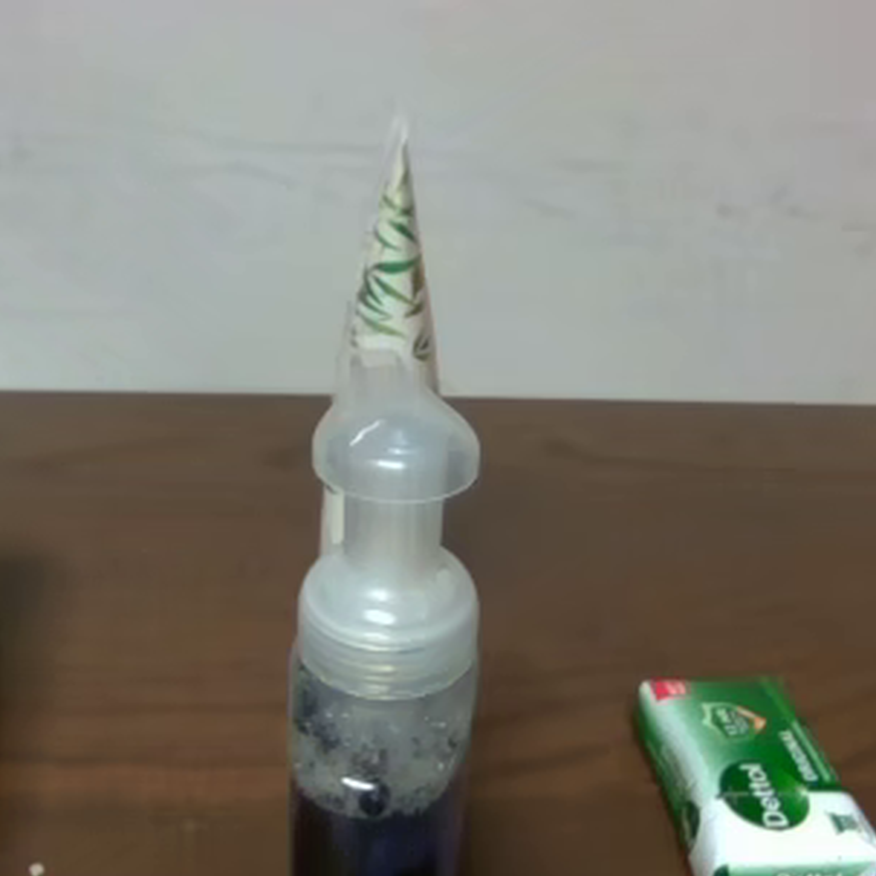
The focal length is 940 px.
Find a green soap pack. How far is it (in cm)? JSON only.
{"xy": [782, 842], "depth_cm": 28.1}
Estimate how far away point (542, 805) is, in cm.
32.3
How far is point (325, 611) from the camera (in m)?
0.188
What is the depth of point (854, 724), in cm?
37.0
